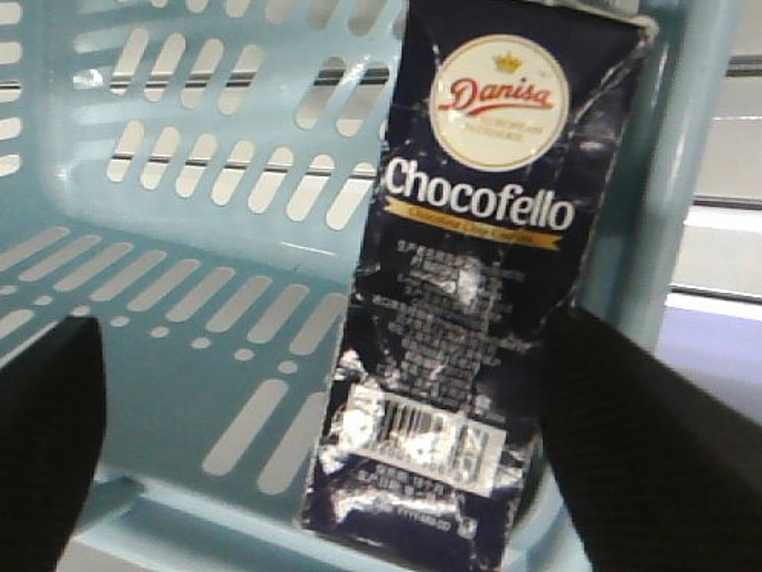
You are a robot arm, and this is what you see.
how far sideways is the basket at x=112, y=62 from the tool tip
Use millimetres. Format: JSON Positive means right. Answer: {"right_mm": -89}
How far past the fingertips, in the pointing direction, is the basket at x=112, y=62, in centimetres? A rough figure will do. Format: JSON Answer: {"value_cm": 23}
